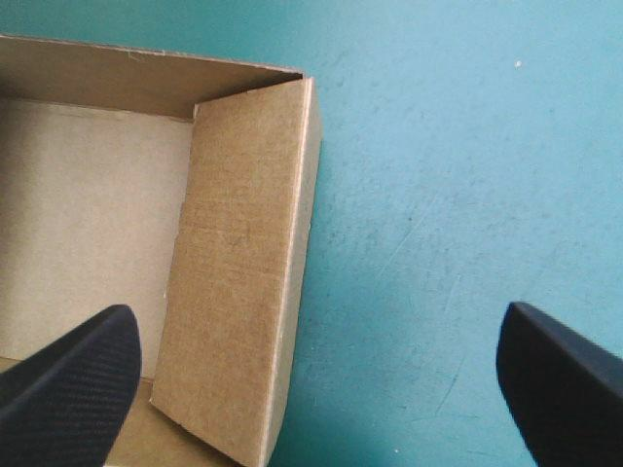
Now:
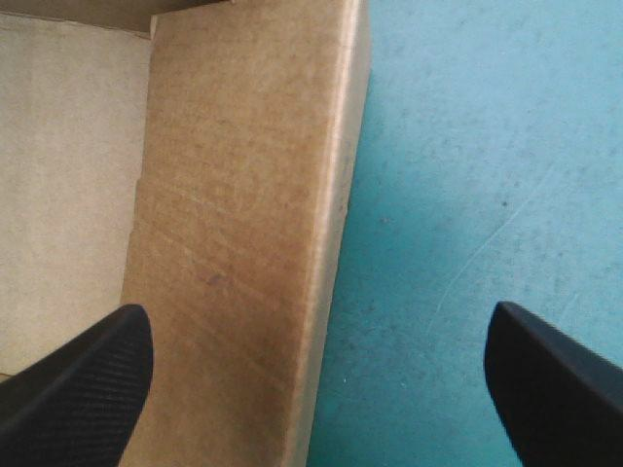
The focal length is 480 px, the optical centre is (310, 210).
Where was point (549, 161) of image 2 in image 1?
[435, 191]
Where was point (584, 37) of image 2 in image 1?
[448, 116]
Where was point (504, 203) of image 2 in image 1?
[410, 219]
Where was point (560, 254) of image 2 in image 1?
[447, 250]
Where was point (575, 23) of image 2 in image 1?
[443, 109]
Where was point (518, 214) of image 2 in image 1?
[419, 225]
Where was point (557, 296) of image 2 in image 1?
[448, 277]
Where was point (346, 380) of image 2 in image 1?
[312, 347]
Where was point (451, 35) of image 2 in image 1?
[369, 116]
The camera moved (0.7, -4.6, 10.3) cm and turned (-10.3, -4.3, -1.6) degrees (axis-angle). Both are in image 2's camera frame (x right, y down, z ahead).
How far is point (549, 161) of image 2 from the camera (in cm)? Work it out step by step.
In image 1: (435, 191)
Lens distortion: small
Without the rotation = (435, 191) rotated by (10.3, 4.3, 1.6) degrees = (480, 106)
Parallax in x = 480 - 549 = -69 px
Pixels from centre = 480 - 310 = 170 px
Depth = (focal length * move right - pixels from centre * move ahead) / parallax = (480 * 0.7 - 170 * 10.3) / (-69) = (336 - 1751) / (-69) = -1415 / (-69) = 20.5 cm
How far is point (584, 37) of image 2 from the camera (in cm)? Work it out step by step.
In image 1: (448, 116)
Lens distortion: small
Without the rotation = (448, 116) rotated by (10.3, 4.3, 1.6) degrees = (501, 23)
Parallax in x = 501 - 584 = -83 px
Pixels from centre = 501 - 310 = 191 px
Depth = (focal length * move right - pixels from centre * move ahead) / parallax = (480 * 0.7 - 191 * 10.3) / (-83) = (336 - 1967.3) / (-83) = -1631.3 / (-83) = 19.7 cm
